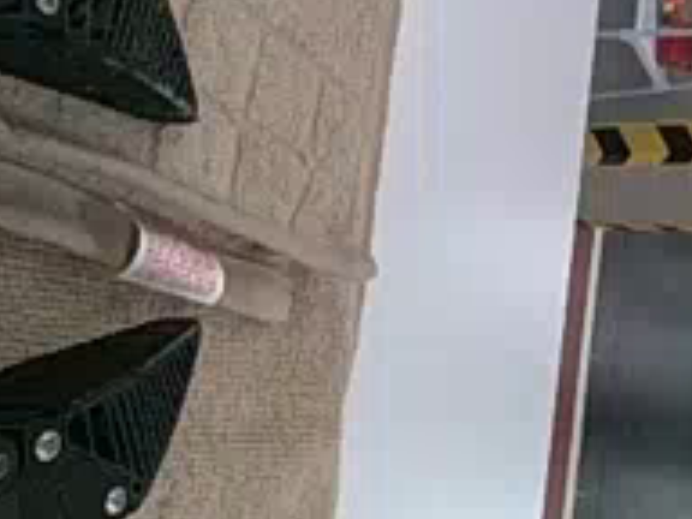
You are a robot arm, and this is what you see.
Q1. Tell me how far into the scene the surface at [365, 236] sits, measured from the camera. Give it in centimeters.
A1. Approx. 28.5 cm.

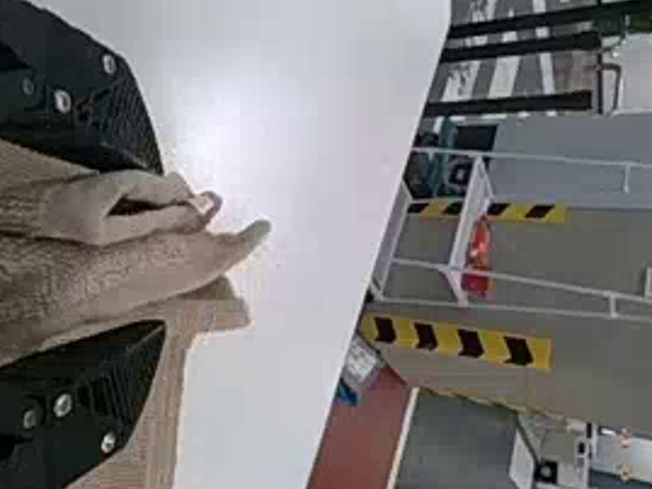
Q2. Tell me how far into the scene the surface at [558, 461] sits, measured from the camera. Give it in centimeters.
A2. Approx. 755.7 cm.

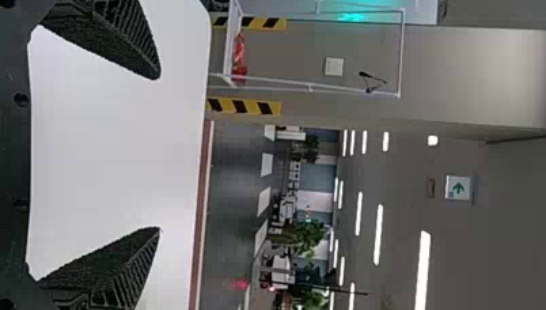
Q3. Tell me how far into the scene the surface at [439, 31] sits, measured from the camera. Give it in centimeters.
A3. Approx. 200.4 cm.

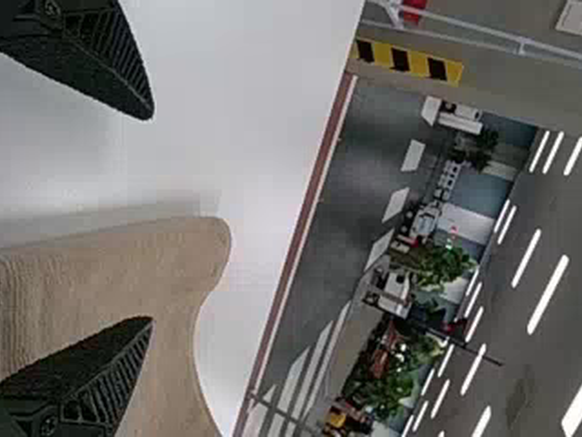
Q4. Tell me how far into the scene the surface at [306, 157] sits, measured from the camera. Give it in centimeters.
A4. Approx. 49.9 cm.

